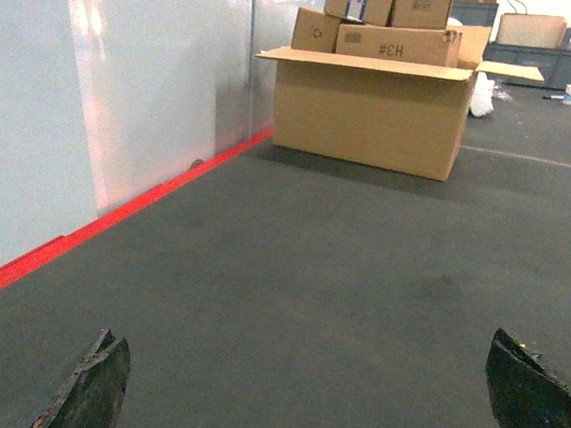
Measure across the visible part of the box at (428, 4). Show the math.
Real span ~ 12.1 cm
Opposite edges: (394, 4), (450, 4)
Span in the image = 450 - 394 = 56 px
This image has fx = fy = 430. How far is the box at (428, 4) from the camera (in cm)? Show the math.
Depth = focal length * real span / span in the image = 430 * 12.1 / 56 = 92.9 cm
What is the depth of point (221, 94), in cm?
108.1
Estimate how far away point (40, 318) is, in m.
0.531
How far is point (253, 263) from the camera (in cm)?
66.8
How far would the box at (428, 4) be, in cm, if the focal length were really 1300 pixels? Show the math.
Depth = focal length * real span / span in the image = 1300 * 12.1 / 56 = 280.9 cm
